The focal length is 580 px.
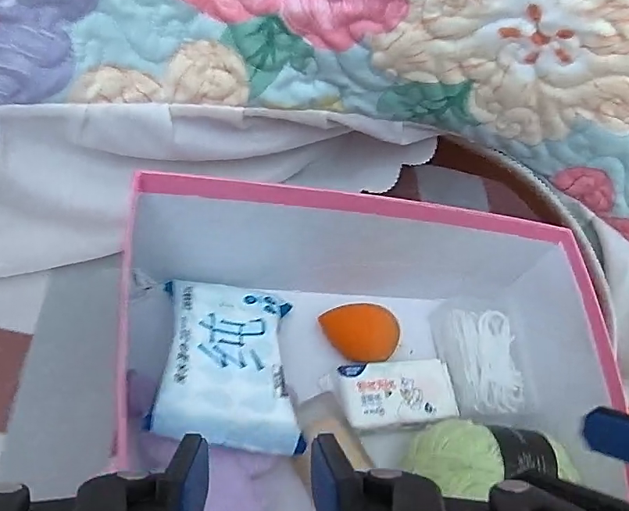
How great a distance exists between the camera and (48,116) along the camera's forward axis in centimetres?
30.4

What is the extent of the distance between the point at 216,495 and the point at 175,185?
165 mm

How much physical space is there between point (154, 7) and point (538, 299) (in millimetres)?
320

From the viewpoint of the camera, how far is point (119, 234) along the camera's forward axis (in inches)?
14.41

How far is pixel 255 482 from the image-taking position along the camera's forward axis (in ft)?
0.98

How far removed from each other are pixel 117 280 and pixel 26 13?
0.620 feet

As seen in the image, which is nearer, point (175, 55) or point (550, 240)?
point (175, 55)

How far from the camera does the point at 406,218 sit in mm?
347

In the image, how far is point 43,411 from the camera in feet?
1.02

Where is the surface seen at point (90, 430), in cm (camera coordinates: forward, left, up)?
(31.4, 13.1, -10.2)

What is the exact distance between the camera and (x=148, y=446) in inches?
11.33

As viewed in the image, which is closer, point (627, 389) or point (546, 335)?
point (546, 335)

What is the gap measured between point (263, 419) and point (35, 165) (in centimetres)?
19.8

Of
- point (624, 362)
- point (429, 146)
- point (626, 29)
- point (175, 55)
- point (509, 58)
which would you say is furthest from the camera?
point (624, 362)

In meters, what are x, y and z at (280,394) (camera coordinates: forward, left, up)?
(0.306, 0.017, -0.074)

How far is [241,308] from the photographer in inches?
14.02

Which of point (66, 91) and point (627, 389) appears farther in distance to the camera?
point (627, 389)

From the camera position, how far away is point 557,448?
1.076 feet

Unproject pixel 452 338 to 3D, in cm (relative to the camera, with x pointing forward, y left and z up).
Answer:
(40.6, -9.9, -5.7)

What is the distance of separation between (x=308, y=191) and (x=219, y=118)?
82 mm

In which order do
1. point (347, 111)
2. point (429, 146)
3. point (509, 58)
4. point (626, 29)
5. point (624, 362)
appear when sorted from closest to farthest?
point (626, 29), point (509, 58), point (347, 111), point (429, 146), point (624, 362)

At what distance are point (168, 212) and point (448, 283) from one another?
214mm

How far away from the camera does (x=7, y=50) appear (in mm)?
266
